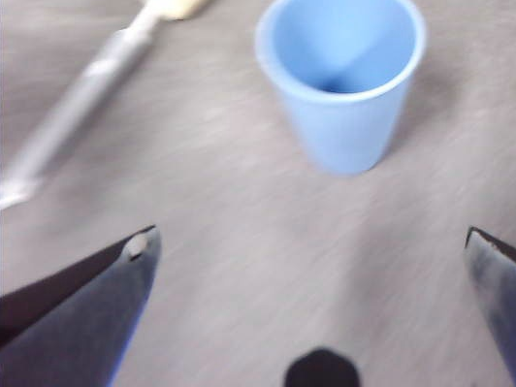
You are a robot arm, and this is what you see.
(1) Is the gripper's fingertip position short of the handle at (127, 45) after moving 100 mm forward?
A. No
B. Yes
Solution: B. Yes
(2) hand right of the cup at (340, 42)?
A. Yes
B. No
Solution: B. No
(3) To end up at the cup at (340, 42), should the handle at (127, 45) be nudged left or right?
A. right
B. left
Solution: A. right
